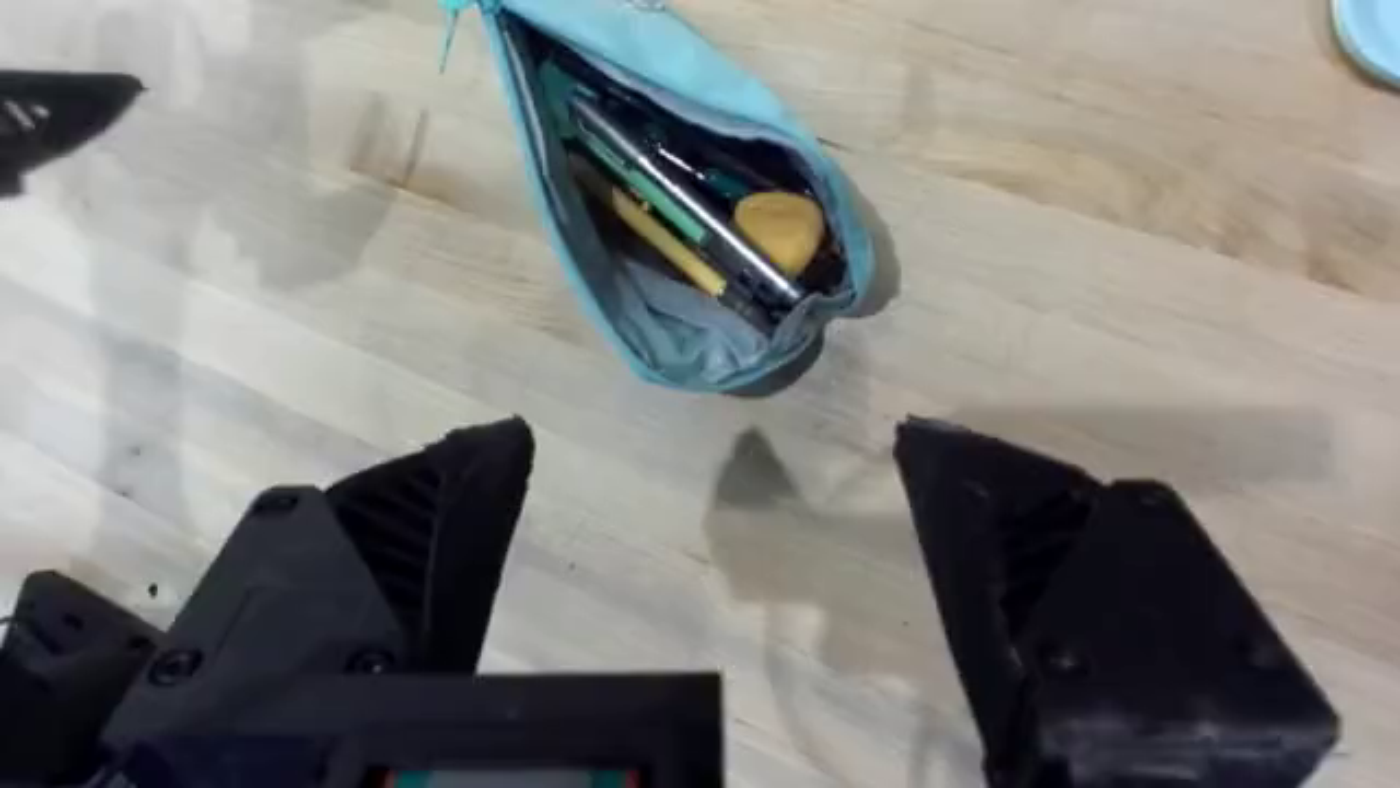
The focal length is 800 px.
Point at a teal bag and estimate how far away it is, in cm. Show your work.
Location: (692, 346)
Endpoints: (548, 226), (787, 112)
Span in the image = sqrt((787 - 548)^2 + (226 - 112)^2) = 265 px
Physical span ≈ 10.6 cm
Distance = focal length * physical span / span in the image = 800 * 10.6 / 265 = 32.0 cm
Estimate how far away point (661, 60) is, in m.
0.332
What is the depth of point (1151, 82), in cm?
35.1
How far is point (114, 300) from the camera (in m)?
0.492
